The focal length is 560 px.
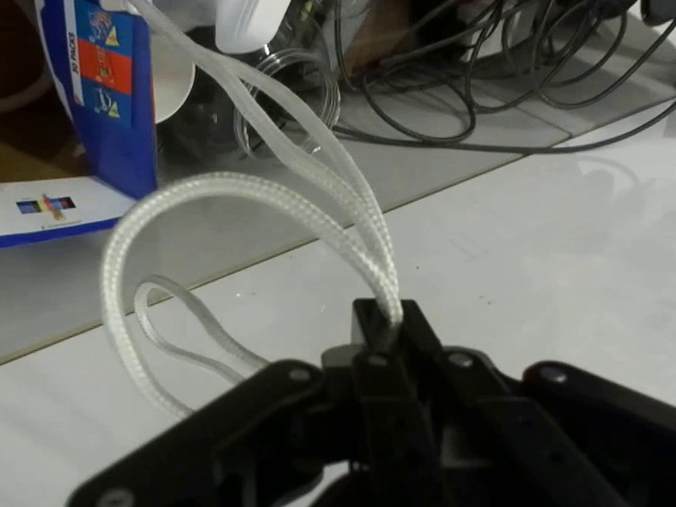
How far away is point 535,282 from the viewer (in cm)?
55.9

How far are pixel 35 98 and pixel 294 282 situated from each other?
0.310m

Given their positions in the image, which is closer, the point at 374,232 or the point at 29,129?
the point at 374,232

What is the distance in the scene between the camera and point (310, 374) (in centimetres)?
12.0

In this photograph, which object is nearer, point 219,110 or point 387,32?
point 219,110

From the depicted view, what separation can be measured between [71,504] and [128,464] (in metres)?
0.011

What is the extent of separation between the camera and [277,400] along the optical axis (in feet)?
0.358

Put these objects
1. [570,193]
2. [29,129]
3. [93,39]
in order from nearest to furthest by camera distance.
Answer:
1. [93,39]
2. [29,129]
3. [570,193]

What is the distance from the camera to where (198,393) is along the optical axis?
409mm

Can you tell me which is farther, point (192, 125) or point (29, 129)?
point (192, 125)

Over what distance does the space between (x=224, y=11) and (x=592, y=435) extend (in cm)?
35.9

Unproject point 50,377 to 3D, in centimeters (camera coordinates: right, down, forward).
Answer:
(-21.7, 9.4, 40.2)

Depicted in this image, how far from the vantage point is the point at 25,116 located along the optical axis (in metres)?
0.515

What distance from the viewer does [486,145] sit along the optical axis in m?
0.758

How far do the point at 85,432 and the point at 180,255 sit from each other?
0.199 meters

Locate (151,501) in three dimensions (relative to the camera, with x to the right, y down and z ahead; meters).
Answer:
(-0.028, 0.038, 0.082)

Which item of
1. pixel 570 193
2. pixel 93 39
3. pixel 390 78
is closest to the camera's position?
pixel 93 39

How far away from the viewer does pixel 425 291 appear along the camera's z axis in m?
0.531

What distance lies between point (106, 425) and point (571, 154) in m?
0.652

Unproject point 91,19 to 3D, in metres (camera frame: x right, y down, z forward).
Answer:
(-0.160, -0.152, 0.351)

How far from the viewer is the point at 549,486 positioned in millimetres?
84

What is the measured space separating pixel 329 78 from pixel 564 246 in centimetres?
30.4

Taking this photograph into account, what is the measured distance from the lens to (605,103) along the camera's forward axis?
0.891 meters
